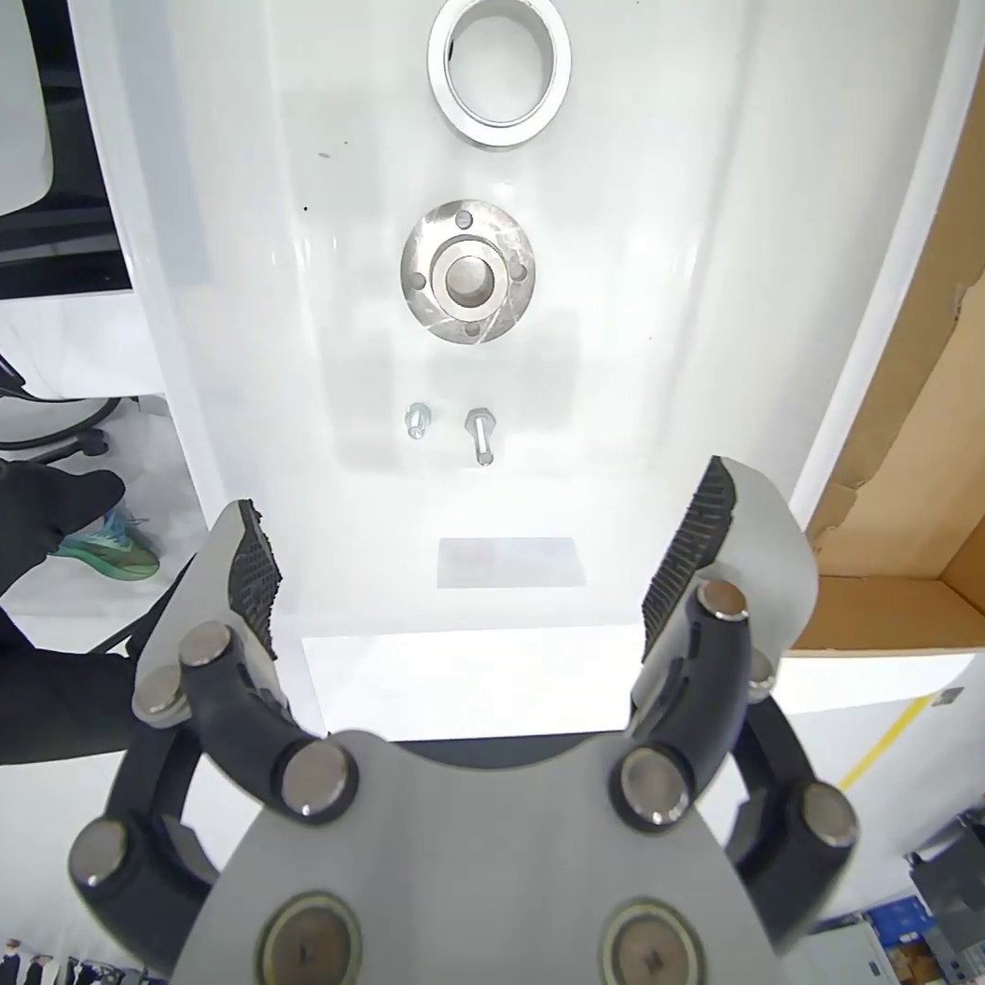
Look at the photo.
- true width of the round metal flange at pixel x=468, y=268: 6 cm
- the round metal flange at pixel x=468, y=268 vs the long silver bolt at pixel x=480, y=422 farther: The long silver bolt
